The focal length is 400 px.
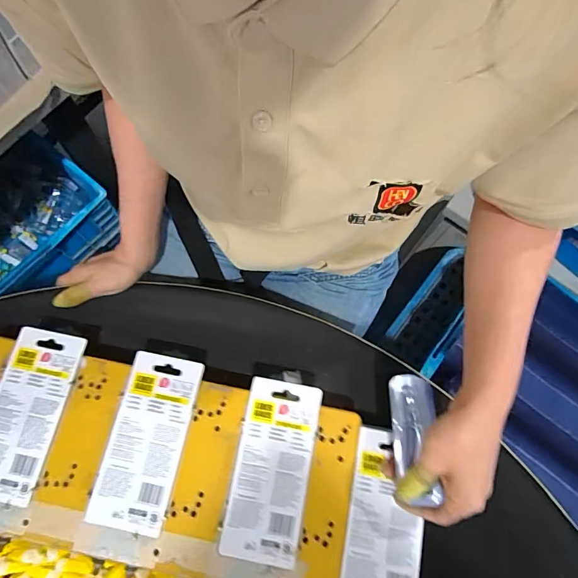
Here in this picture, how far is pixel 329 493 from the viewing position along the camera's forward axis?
1.244ft

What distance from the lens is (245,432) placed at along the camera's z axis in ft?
1.28

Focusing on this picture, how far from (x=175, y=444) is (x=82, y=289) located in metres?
0.21

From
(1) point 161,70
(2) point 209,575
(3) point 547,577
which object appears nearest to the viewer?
(1) point 161,70

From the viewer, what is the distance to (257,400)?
399mm

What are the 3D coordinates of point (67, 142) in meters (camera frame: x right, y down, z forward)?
(-0.388, -0.257, 0.700)

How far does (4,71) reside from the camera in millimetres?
512

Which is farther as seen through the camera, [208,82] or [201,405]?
[201,405]

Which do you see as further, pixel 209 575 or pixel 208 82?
pixel 209 575

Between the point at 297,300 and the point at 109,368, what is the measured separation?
246mm

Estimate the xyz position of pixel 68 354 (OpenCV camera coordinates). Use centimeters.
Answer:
(-22.5, 6.7, 40.8)

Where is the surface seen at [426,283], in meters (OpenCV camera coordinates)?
(0.271, -0.011, 0.786)

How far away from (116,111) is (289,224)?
265 millimetres

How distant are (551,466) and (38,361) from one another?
675mm

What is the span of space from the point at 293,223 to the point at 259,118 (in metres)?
0.09

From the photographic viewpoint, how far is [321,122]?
8.50 inches

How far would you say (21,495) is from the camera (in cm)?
37.0

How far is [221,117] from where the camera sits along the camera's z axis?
0.748 ft

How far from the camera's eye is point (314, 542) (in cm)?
36.7

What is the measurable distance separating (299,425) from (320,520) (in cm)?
8.6

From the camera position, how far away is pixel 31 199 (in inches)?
32.15

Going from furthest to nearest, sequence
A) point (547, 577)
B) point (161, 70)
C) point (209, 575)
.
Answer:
point (547, 577)
point (209, 575)
point (161, 70)

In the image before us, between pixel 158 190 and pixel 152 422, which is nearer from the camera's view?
pixel 152 422
